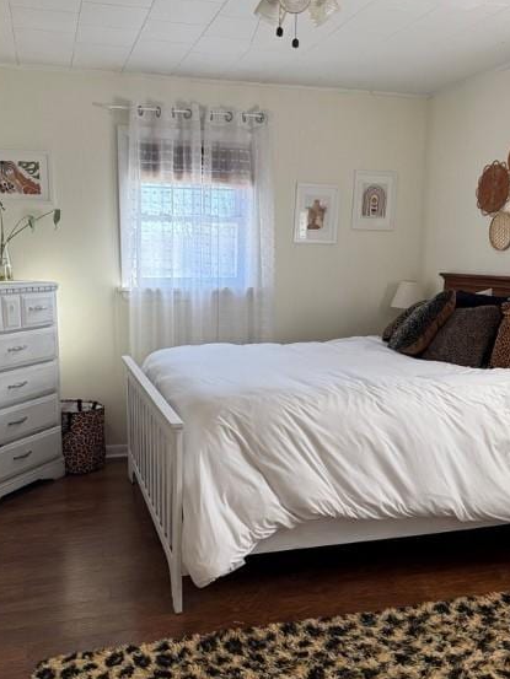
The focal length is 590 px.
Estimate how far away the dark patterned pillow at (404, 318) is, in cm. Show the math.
Opposite edges: (421, 300), (383, 341)
True size ≈ 36.0 cm
Size in the image = √((421 − 383)² + (341 − 300)²) = 56 px
Depth = focal length × true size / size in the image = 590 × 36.0 / 56 = 379.3 cm
